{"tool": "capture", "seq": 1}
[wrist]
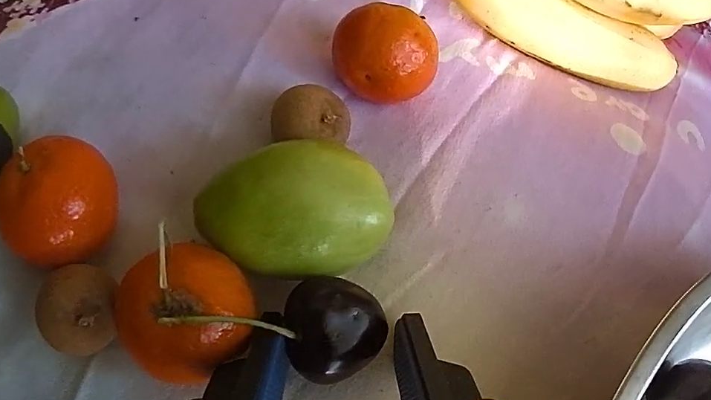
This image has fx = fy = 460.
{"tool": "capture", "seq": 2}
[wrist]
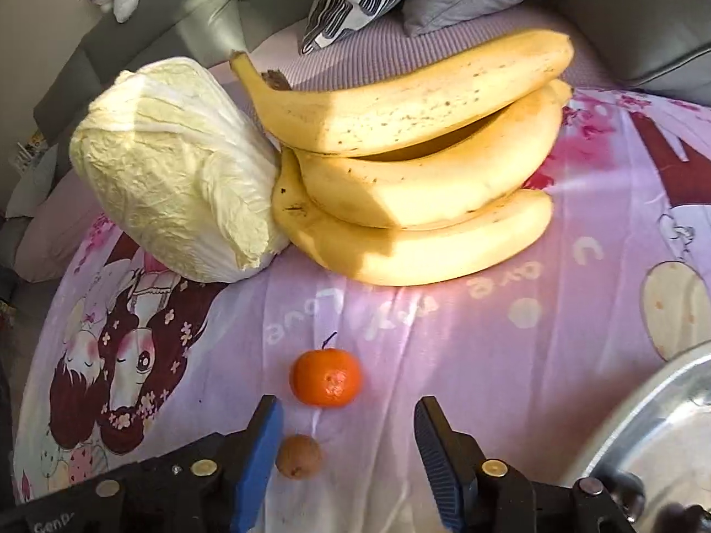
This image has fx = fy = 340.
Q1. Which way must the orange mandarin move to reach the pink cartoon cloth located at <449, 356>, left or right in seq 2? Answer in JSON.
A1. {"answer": "right"}

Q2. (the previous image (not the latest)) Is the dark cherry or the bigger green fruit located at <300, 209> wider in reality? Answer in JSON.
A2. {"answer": "bigger green fruit"}

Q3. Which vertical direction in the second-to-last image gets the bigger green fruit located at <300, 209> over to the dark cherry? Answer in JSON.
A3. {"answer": "down"}

